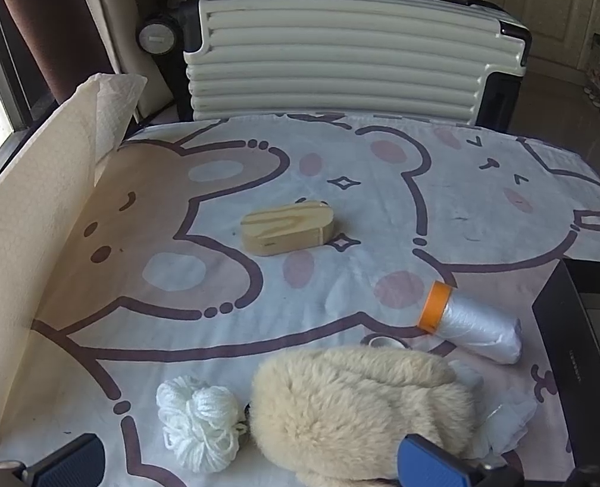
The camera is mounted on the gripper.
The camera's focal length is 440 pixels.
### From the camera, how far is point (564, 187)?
roughly 52.9 centimeters

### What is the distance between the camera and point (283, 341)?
roughly 34.7 centimeters

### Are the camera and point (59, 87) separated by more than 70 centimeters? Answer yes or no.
no

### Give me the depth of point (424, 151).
roughly 56.3 centimeters

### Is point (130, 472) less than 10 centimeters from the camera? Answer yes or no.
no

